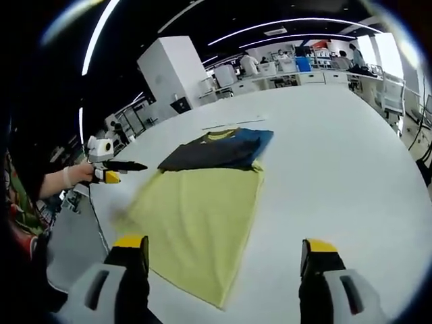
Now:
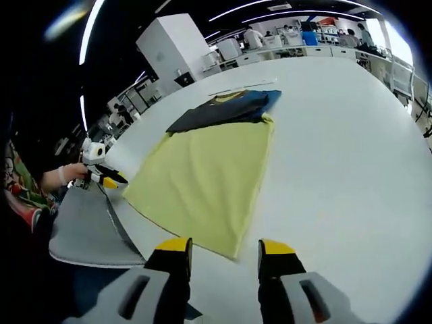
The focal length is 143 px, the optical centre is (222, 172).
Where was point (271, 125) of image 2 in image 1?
[260, 174]
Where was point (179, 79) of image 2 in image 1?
[175, 104]
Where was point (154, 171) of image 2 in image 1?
[145, 210]
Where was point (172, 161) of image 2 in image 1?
[162, 203]
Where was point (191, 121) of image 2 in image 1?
[182, 160]
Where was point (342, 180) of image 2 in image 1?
[326, 236]
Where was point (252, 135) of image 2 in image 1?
[241, 185]
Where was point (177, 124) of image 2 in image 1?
[169, 161]
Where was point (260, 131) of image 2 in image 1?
[250, 181]
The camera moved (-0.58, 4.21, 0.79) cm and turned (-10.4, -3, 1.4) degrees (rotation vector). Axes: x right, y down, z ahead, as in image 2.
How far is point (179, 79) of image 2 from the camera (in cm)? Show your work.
Match in image 1: (175, 104)
Lens distortion: too large to triangulate
Estimated depth ≈ 217.3 cm
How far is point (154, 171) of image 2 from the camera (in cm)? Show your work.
Match in image 1: (145, 210)
Lens distortion: too large to triangulate
Estimated depth ≈ 31.5 cm
